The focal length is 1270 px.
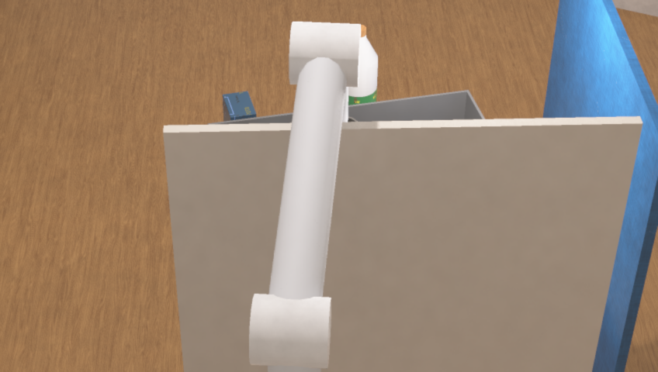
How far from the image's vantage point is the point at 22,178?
4378 millimetres

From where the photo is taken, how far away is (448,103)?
2900 millimetres

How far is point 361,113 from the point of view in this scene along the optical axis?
2.859 m

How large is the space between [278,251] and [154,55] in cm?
324.7

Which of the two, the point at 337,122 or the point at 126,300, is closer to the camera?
the point at 337,122

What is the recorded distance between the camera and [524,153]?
2137 mm

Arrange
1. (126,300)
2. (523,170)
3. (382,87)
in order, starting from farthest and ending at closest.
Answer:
(382,87) > (126,300) > (523,170)

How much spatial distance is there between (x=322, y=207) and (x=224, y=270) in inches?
17.19

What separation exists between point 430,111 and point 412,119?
0.045 m

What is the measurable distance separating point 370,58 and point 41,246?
5.537 ft

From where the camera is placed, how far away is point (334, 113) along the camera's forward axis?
1.974m

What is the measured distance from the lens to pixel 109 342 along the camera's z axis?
3.774 meters

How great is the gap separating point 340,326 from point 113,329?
1.599m

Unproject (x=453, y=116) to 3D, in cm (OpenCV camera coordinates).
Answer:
(28.6, -16.0, 292.7)

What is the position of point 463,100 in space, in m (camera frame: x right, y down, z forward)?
(0.307, -0.196, 2.904)

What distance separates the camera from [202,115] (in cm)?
467.9

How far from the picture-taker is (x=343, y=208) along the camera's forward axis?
2.194m

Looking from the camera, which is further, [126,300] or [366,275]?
[126,300]

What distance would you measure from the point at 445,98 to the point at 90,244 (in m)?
1.652

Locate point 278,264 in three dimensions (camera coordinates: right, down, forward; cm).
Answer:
(-7.3, 11.4, 184.4)

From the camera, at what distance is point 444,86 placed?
4847 mm

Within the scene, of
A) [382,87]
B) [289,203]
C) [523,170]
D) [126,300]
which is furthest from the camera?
[382,87]
